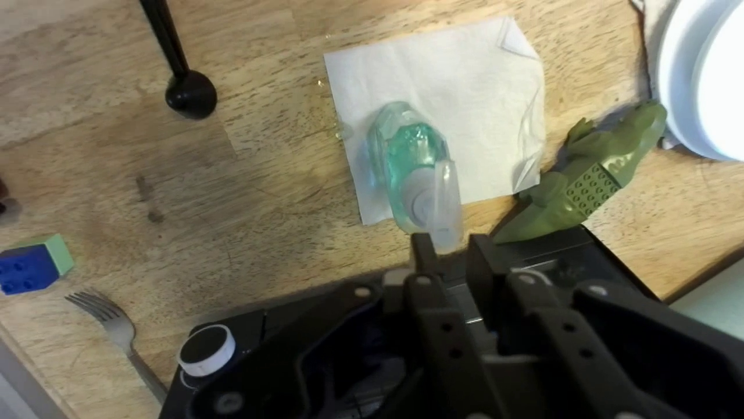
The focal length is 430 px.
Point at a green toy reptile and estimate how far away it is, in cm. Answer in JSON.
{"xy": [582, 181], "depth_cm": 32.2}
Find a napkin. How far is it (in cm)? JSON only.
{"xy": [482, 117], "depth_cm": 34.7}
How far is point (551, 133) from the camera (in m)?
0.36
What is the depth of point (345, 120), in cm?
34.2
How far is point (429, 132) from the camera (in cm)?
24.1
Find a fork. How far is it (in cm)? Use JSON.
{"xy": [121, 333], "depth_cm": 40.6}
